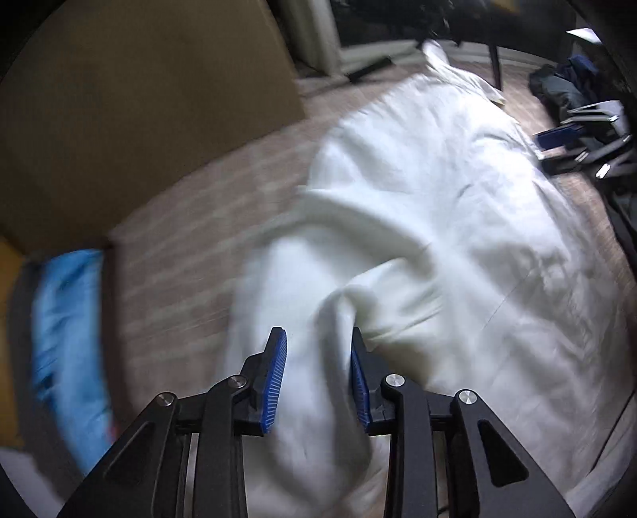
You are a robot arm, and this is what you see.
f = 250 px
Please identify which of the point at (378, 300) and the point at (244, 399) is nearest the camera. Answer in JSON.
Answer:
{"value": "point at (244, 399)"}
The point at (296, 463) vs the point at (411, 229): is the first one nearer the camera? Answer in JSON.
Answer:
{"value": true}
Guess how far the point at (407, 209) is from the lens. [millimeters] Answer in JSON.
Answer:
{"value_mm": 125}
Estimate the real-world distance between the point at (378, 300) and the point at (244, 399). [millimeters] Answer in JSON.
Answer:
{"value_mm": 70}
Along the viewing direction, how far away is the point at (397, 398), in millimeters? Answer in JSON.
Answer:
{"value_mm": 66}
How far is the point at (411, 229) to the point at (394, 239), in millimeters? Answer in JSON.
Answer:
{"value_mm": 10}
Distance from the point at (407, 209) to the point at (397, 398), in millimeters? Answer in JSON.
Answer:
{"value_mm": 97}
